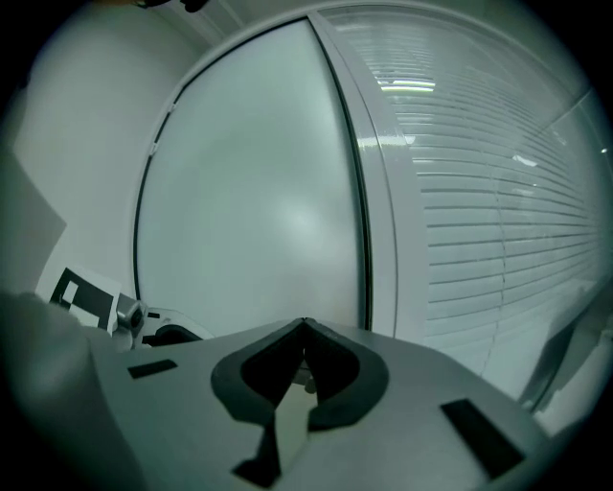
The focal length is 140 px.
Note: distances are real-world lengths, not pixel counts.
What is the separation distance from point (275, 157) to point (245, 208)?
3.67 inches

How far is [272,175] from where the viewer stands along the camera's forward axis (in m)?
0.20

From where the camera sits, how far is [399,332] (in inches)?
4.77

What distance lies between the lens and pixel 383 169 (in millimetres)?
134

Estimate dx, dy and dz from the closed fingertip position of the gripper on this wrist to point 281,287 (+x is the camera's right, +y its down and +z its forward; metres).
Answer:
(-0.026, 0.002, 0.088)

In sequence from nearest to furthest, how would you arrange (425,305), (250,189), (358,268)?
(425,305)
(358,268)
(250,189)

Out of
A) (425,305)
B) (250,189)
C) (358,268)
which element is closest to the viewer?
(425,305)

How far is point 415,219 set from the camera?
0.409 feet

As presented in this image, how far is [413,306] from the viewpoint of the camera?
12.1 cm

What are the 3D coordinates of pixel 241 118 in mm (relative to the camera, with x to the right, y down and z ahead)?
(-135, -274, 233)

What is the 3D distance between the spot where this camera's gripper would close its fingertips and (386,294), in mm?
91

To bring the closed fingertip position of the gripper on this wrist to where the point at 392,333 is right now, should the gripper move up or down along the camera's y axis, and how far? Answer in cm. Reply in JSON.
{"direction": "down", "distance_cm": 3.6}

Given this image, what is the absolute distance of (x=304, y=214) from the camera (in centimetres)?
18.7

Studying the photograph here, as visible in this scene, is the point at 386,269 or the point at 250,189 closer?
the point at 386,269

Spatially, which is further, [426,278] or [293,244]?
[293,244]

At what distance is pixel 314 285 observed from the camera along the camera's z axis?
0.593ft

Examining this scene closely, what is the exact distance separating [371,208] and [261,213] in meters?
0.15

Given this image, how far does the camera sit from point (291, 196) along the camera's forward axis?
7.60 inches

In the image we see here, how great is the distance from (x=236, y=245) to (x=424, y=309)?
26.2 centimetres

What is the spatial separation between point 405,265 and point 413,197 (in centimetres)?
7.1

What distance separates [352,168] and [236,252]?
0.690ft

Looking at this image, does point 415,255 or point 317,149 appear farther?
point 317,149

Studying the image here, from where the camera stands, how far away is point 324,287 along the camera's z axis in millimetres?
178

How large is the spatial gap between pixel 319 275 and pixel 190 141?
443mm

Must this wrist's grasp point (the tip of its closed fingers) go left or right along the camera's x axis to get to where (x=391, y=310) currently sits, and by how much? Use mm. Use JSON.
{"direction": "right", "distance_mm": 94}

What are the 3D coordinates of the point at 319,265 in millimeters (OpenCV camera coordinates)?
(18, 22, 179)

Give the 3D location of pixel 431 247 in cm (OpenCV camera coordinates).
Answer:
(13.5, 0.1, 12.6)
